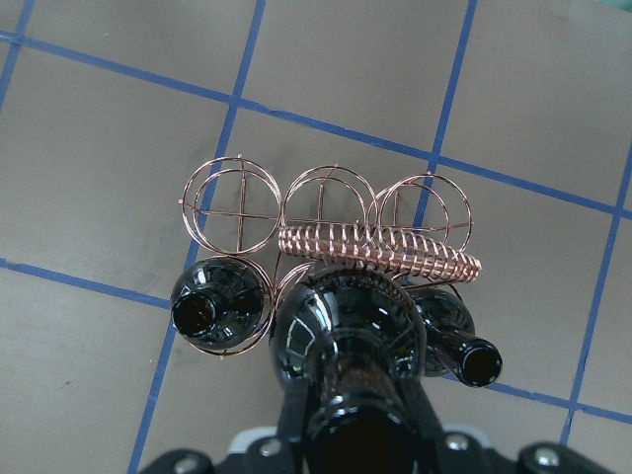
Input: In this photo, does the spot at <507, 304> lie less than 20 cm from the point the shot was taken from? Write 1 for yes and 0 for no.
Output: 0
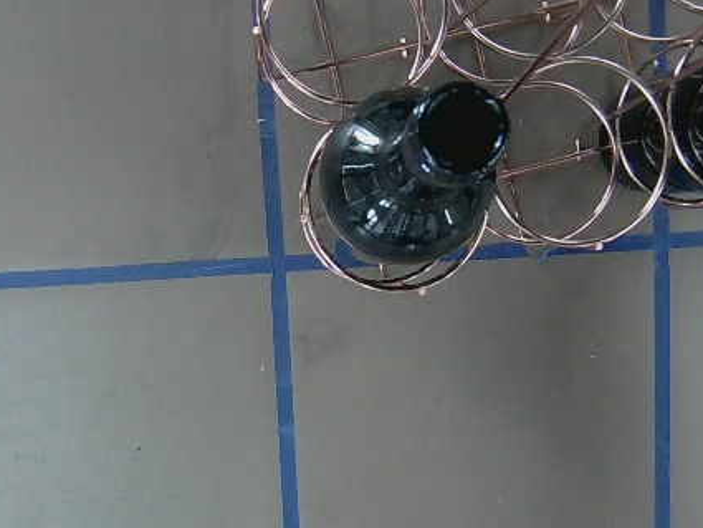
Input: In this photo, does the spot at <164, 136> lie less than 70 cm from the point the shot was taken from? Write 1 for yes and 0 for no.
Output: 1
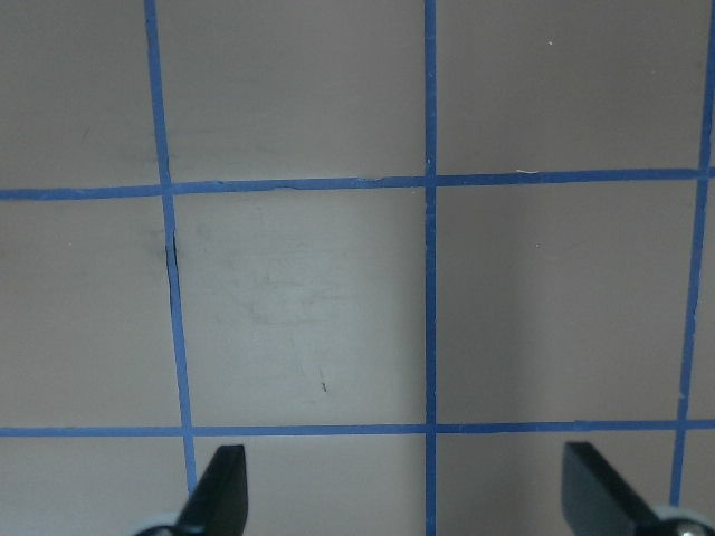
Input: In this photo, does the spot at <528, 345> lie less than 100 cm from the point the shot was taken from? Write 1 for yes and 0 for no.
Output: 1
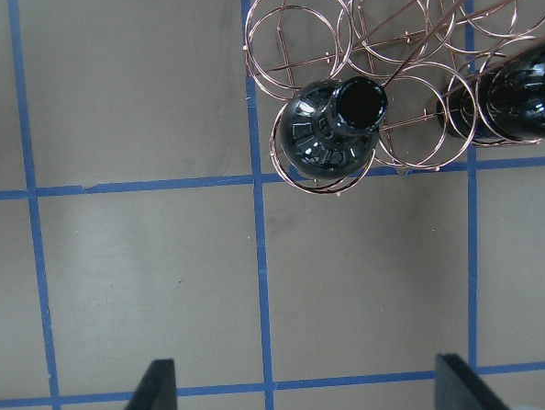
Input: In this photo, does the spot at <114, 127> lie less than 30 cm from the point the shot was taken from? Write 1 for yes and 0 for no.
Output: 0
